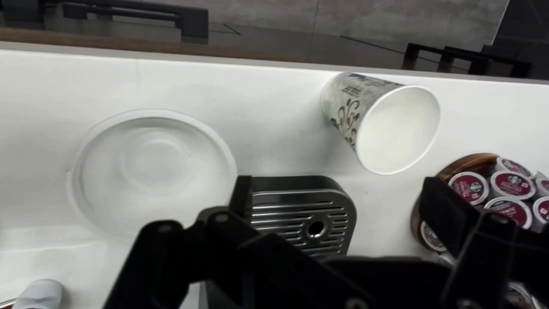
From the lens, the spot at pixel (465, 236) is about 4.8 in away.
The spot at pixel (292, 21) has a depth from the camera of 46.9 in.
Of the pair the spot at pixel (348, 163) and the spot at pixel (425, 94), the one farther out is the spot at pixel (348, 163).
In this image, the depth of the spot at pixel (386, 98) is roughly 12.0 in.
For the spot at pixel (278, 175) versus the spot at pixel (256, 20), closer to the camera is the spot at pixel (278, 175).
